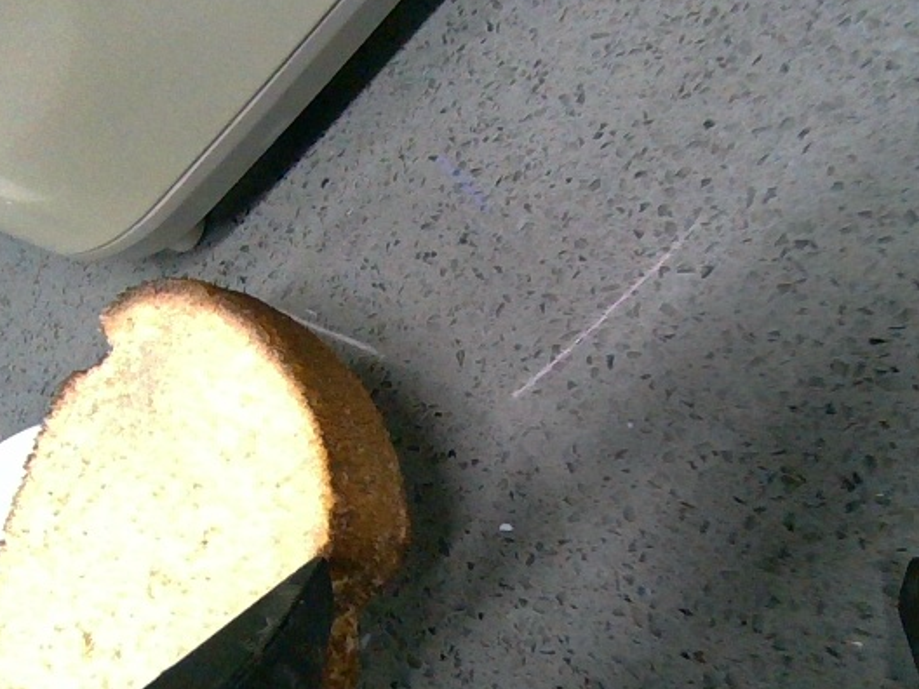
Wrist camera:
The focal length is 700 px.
> Could you tell me how far to the left or right the bread located at column 218, row 454 is from the fingers?
69 millimetres to the left.
> What is the projected distance from the fingertips to the bread located at column 218, row 454 along the approach direction?
32 millimetres.
